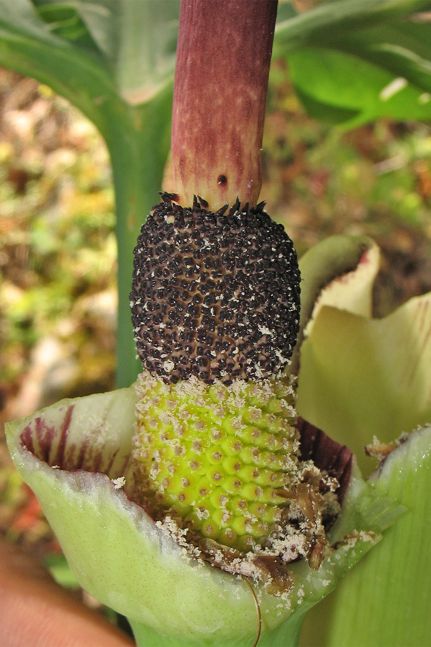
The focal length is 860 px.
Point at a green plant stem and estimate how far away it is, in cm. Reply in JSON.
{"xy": [134, 202], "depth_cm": 14.2}
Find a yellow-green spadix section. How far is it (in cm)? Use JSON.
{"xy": [218, 453], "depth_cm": 10.3}
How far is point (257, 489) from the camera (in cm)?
10.4
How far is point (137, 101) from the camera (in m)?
0.139
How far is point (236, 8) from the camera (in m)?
0.097
